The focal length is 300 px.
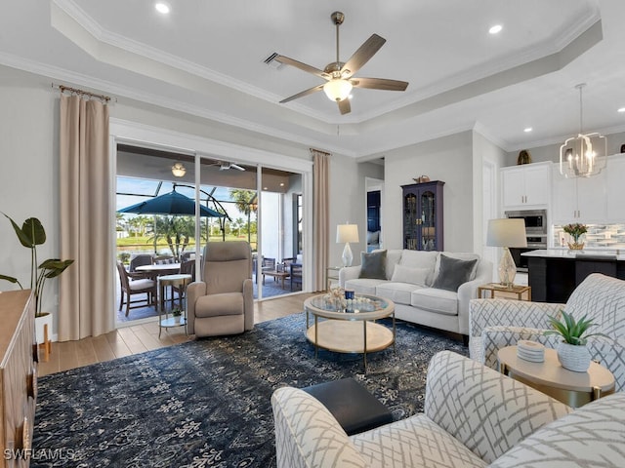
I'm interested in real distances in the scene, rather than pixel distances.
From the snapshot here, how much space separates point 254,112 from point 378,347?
358cm

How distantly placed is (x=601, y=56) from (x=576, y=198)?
10.4ft

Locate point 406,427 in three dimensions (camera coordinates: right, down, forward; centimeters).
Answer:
(38, 78, 119)

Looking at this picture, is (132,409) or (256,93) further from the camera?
(256,93)

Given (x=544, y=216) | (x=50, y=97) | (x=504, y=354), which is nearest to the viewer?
(x=504, y=354)

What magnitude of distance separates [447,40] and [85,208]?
4.41 metres

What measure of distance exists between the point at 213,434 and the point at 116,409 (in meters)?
0.77

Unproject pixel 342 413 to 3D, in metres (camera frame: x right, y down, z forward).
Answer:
(0.14, 0.83, 1.37)

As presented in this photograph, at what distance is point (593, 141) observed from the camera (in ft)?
17.4

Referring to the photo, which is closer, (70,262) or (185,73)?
(70,262)

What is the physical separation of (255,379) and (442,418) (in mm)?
1618

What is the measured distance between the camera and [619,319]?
154 centimetres

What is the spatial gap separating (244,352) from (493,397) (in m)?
2.37

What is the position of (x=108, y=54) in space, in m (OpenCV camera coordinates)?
(-2.16, -1.91, 3.15)

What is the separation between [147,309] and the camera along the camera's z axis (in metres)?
4.39

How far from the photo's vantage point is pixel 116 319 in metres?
3.73

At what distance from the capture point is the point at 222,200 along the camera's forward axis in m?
4.84

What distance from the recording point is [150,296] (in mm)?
4438

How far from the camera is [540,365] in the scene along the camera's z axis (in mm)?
1492

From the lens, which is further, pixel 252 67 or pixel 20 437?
pixel 252 67

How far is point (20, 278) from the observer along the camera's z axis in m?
3.10

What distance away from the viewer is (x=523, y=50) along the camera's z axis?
3.32 meters

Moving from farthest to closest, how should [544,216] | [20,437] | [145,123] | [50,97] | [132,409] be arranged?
[544,216], [145,123], [50,97], [132,409], [20,437]
